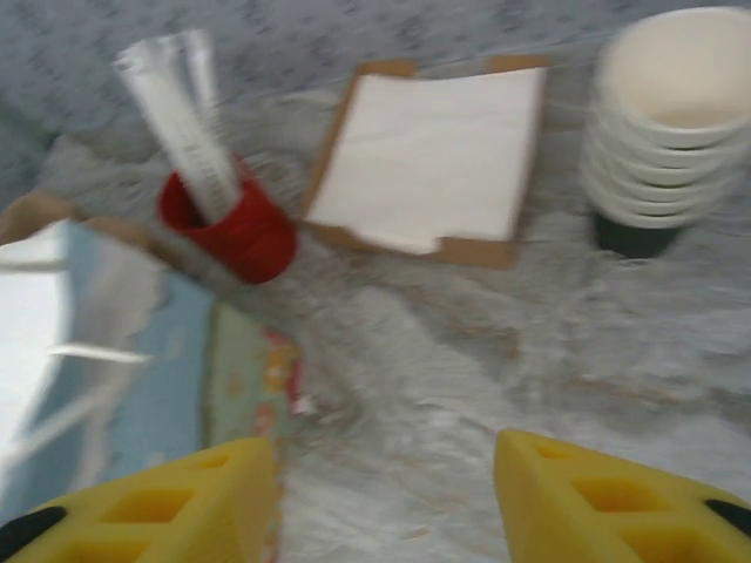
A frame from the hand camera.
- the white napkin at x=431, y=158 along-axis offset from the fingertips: 0.395 metres.
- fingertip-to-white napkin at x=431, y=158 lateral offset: 0.054 metres right.
